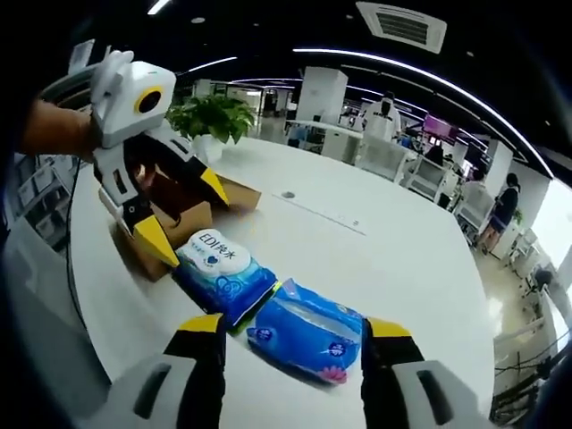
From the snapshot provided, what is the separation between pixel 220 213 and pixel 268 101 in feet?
21.848

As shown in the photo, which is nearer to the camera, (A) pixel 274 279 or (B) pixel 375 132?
(A) pixel 274 279

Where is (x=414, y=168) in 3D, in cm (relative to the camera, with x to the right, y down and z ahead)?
(148.4, -77.5, 190.7)

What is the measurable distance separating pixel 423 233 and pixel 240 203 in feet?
1.801

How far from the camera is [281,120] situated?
531.9 cm

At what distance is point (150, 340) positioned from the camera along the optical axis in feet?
0.560

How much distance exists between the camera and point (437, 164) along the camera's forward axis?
1705mm

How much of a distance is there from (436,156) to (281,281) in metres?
2.525

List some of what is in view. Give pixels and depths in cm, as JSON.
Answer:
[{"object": "potted plant", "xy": [210, 116], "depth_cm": 56.7}, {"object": "tissue pack", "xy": [308, 331], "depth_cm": 18.4}, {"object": "wipes pack", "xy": [218, 268], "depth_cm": 21.9}, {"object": "open cardboard shoe box", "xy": [183, 214], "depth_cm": 26.3}]

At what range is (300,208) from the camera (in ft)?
1.641

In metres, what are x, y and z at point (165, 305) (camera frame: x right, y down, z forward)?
(-0.196, 0.113, 0.223)

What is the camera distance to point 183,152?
161 millimetres

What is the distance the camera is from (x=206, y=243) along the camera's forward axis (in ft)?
0.832

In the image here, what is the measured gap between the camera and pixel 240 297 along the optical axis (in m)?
0.217

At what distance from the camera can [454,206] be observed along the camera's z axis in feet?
8.470

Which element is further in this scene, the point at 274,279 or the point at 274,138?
the point at 274,138

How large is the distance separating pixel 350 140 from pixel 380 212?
2.817m

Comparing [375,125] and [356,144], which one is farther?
[356,144]
